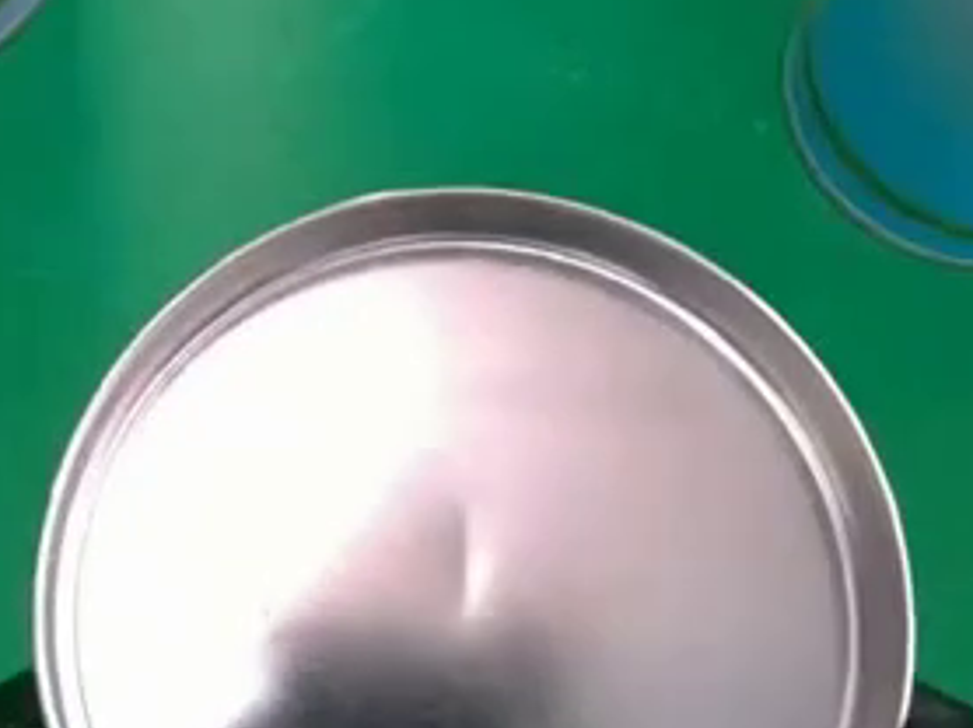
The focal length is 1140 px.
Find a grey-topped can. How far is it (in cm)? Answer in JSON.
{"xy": [470, 628], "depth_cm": 8.8}
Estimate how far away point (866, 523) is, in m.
0.089
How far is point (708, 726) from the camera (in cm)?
8.6
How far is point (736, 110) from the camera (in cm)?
21.0
